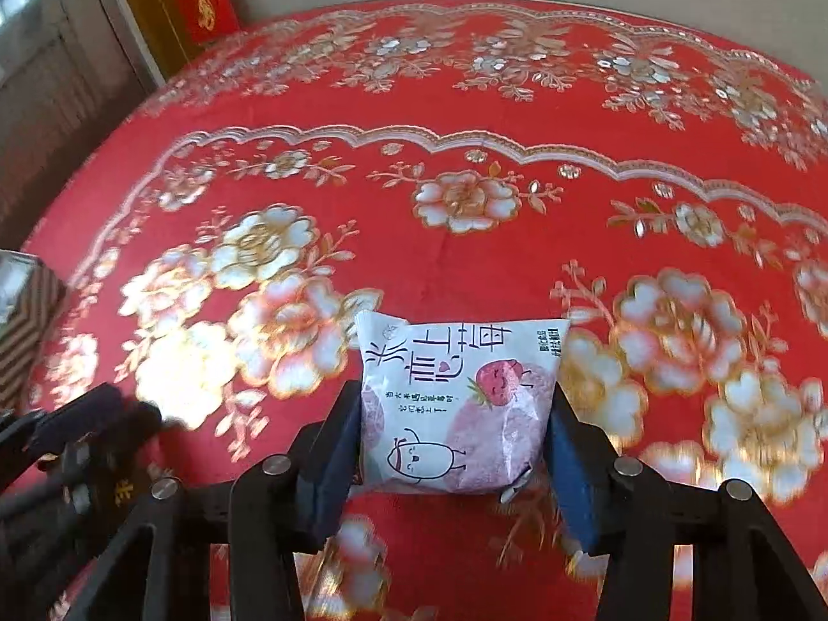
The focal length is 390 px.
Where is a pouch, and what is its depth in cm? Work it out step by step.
Location: (458, 407)
Endpoints: (362, 401), (550, 409)
Apparent size = √((550 − 362)² + (409 − 401)²) = 188 px
Real size ≈ 5.1 cm
Distance from the camera = focal length × real size / apparent size = 390 × 5.1 / 188 = 10.6 cm
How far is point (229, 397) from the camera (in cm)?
14.2
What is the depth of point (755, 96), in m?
0.229
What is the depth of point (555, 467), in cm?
9.1
